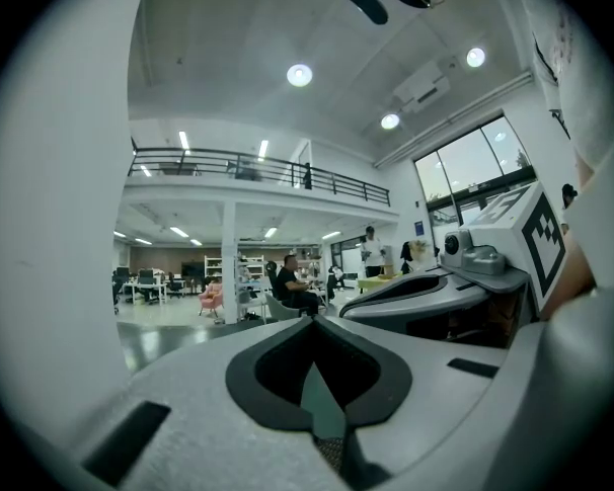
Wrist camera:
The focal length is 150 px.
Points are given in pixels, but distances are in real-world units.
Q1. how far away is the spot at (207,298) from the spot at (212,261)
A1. That's roughly 331.8 centimetres.

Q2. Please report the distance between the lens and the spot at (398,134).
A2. It's 461.6 centimetres away.

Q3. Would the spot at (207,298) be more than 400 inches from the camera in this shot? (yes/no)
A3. no

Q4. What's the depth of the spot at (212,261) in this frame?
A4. 674.8 centimetres.

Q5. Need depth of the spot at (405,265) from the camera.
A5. It's about 460.0 centimetres away.

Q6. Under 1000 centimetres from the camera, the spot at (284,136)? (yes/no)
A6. yes

